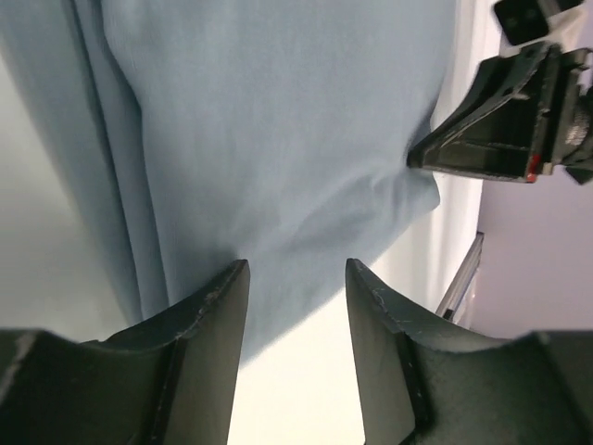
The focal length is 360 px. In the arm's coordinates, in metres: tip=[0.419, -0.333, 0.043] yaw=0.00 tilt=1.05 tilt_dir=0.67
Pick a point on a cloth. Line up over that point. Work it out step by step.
Cloth: at (262, 120)
Where the gripper would land: (255, 251)
Gap right in the picture ≈ 0.005 m
Gap up in the picture ≈ 0.056 m
Picture right, in the arm's axes = (cos(yaw), sin(yaw)) = (cos(0.00), sin(0.00)) = (1.000, 0.000)
Picture up, in the arm's axes = (-sin(yaw), cos(yaw)) = (0.000, 1.000)
Move = gap right × picture right + gap up × picture up = 0.005 × (1.000, 0.000) + 0.056 × (0.000, 1.000) = (0.005, 0.056) m
New position = tip + move = (0.419, -0.333) + (0.005, 0.056) = (0.424, -0.277) m
Length of the move = √(0.005² + 0.056²) = 0.056 m
Lined up before moving (within 0.02 m)? 0.056 ≥ 0.02, so no
